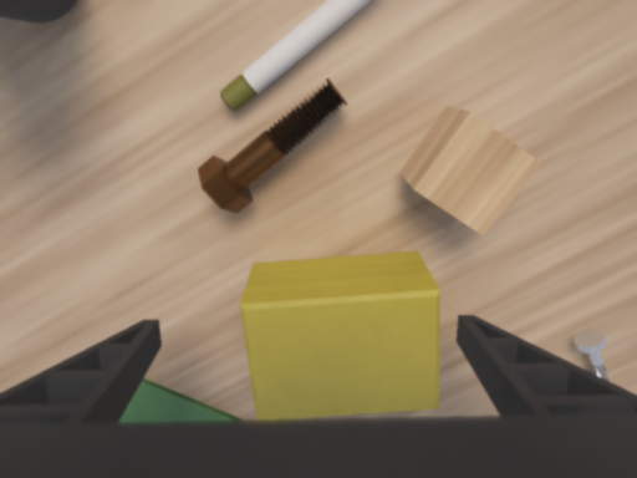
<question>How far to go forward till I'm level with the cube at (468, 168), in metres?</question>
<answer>0.006 meters.</answer>
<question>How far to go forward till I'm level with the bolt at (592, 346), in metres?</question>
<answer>0.024 meters.</answer>
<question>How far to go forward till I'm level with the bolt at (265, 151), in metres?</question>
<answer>0.019 meters.</answer>
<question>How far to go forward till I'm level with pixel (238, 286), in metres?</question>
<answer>0.035 meters.</answer>
